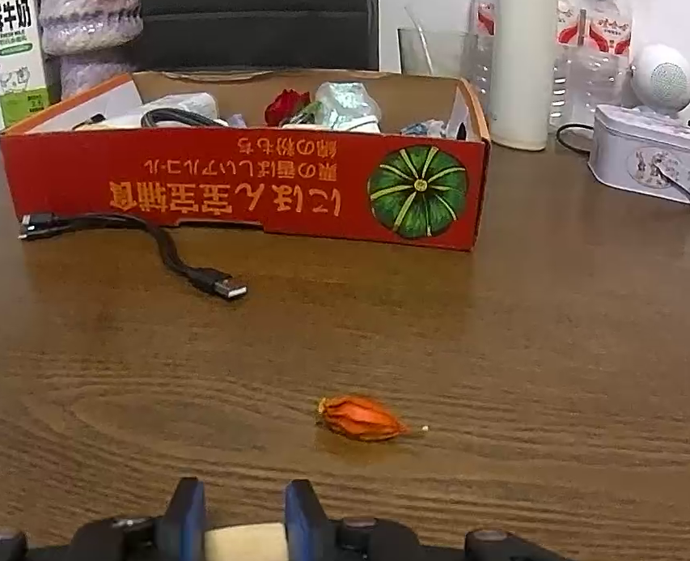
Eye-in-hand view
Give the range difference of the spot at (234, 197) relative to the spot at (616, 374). About 10.2 centimetres
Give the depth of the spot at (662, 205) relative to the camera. About 47.7 centimetres
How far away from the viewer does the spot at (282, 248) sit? About 36.0 centimetres
